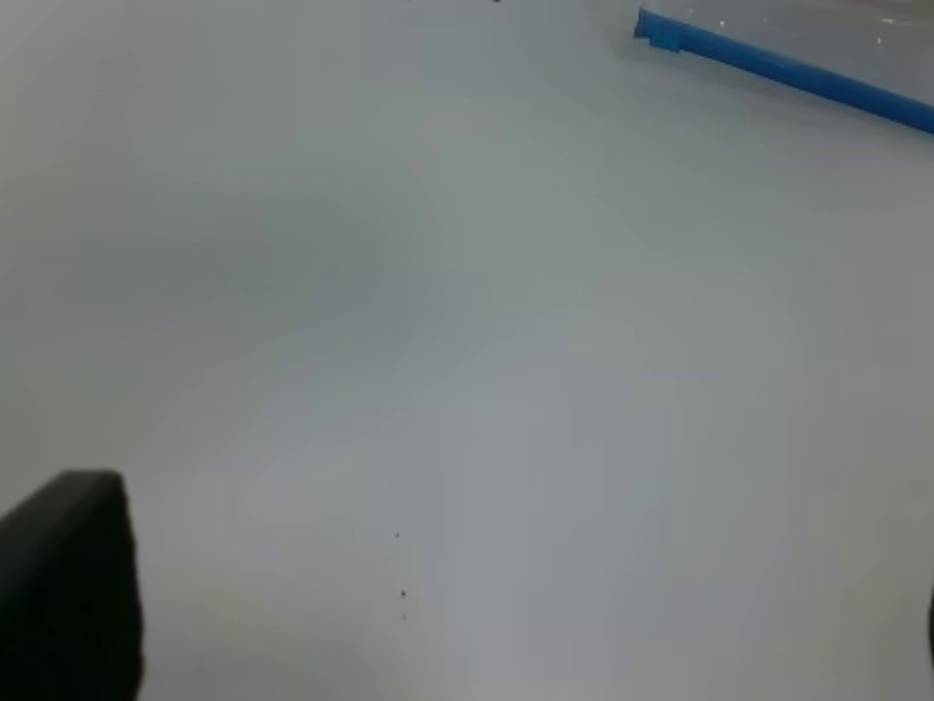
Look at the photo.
Give a pixel on the zipper strip, and its distance along the optical axis in cm. Don't guess: give none if it isn't shown.

(881,102), 47.8 centimeters

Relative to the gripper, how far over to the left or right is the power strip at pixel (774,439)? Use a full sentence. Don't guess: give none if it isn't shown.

none

